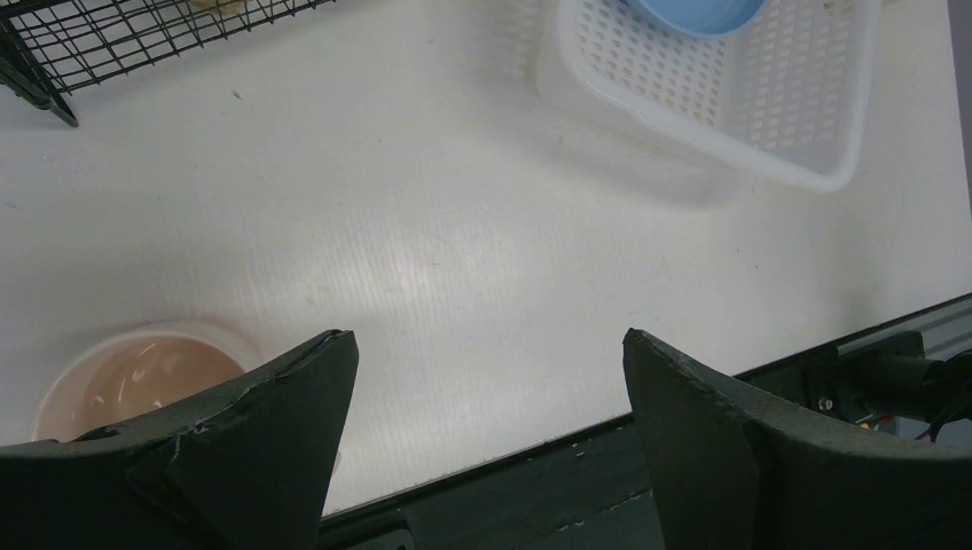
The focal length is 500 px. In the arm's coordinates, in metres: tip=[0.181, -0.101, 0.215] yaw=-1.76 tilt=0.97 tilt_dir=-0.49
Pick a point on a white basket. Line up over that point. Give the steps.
White basket: at (754, 96)
Going straight down, the gripper lands at: (372, 318)
Offset right in the picture ≈ 0.323 m
Offset up in the picture ≈ 0.190 m
Picture right, in the arm's axes = (cos(yaw), sin(yaw)) = (cos(-1.76), sin(-1.76)) = (-0.188, -0.982)
Picture up, in the arm's axes = (-sin(yaw), cos(yaw)) = (0.982, -0.188)
Move = offset right × picture right + offset up × picture up = 0.323 × (-0.188, -0.982) + 0.190 × (0.982, -0.188) = (0.126, -0.353) m
Goal = tip + move = (0.181, -0.101) + (0.126, -0.353) = (0.307, -0.454) m
Length of the move = √(0.126² + (-0.353)²) = 0.375 m
Lined up already (within 0.02 m)? 0.375 ≥ 0.02, so no
